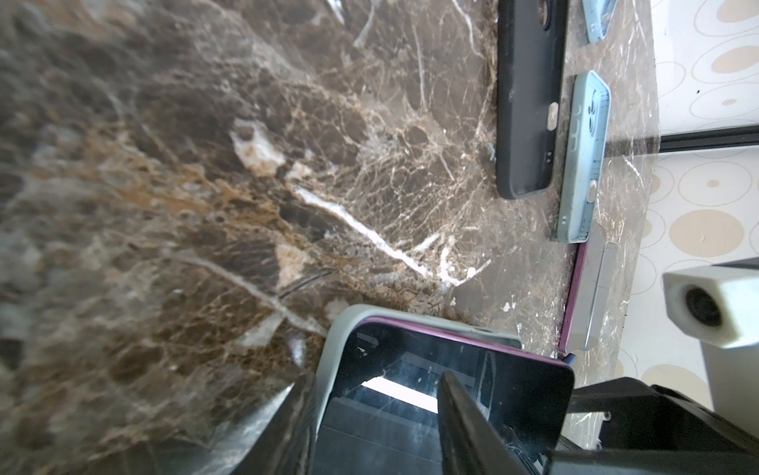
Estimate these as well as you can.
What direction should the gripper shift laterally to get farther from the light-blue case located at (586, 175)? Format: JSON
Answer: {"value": "left"}
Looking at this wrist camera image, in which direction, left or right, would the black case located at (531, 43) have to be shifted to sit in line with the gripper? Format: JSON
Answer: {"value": "left"}
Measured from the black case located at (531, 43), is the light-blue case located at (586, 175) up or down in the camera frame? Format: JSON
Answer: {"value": "down"}
